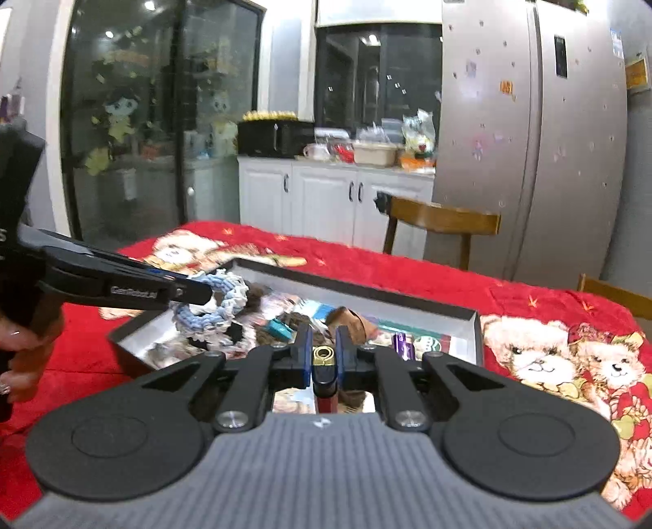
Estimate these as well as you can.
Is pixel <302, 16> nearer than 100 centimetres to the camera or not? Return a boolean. False
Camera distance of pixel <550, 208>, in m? 1.022 metres
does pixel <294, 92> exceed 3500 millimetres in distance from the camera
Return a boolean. False
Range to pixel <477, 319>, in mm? 292 millimetres
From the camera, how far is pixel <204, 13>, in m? 1.445 metres
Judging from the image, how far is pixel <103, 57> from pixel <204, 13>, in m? 0.839 metres
